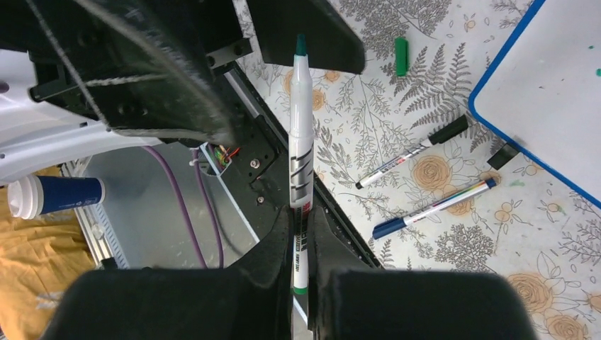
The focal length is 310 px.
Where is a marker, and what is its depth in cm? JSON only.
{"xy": [458, 127], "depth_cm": 31.5}
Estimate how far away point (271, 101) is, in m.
0.448
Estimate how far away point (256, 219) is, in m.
0.466
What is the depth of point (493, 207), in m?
0.310
